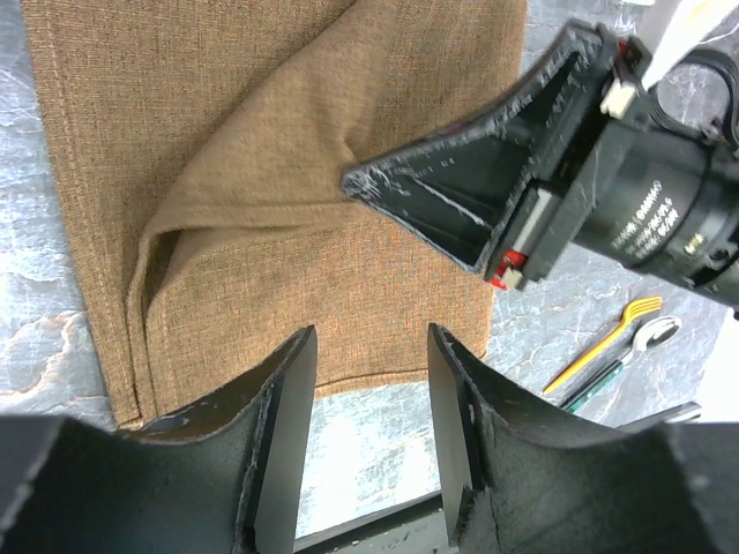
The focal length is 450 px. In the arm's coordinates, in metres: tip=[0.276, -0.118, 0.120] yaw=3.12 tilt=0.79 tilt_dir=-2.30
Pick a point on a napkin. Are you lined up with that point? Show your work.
Napkin: at (255, 139)
Spot straight below the gripper: (256, 261)
Gap right in the image ≈ 0.000 m
Gap up in the image ≈ 0.062 m
Image right, in the arm's axes = (cos(yaw), sin(yaw)) = (cos(3.12), sin(3.12)) = (-1.000, 0.022)
Image up, in the arm's axes = (-sin(yaw), cos(yaw)) = (-0.022, -1.000)
Move = gap right · image right + gap up · image up = 0.000 · (-1.000, 0.022) + 0.062 · (-0.022, -1.000) = (-0.001, -0.062) m
Target = tip + move = (0.276, -0.118) + (-0.001, -0.062) = (0.275, -0.180) m
Length of the move = √((-0.001)² + (-0.062)²) = 0.062 m
Lined up (within 0.02 m)? 0.062 ≥ 0.02, so no
